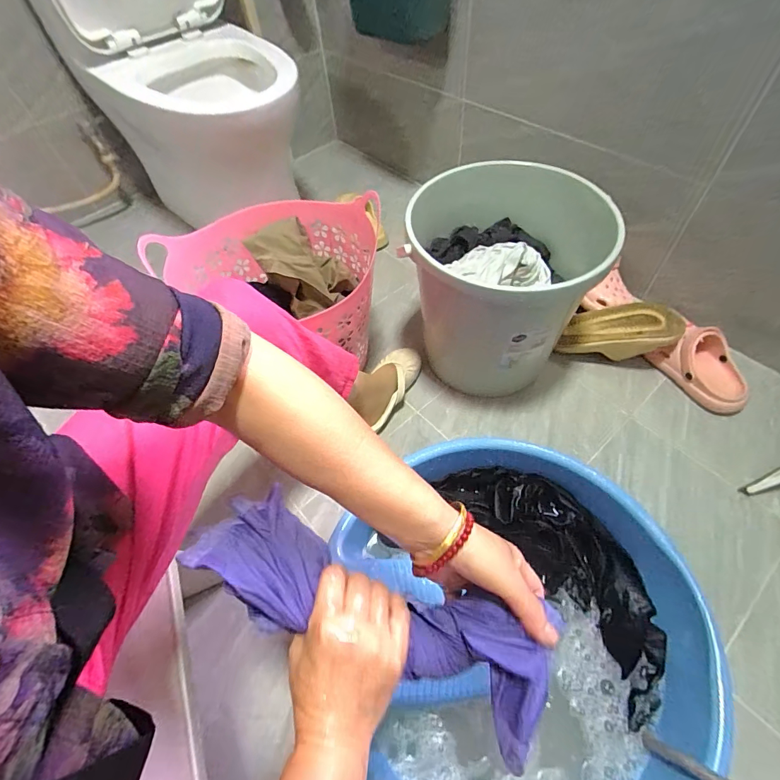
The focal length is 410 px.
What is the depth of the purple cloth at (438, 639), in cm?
32.8
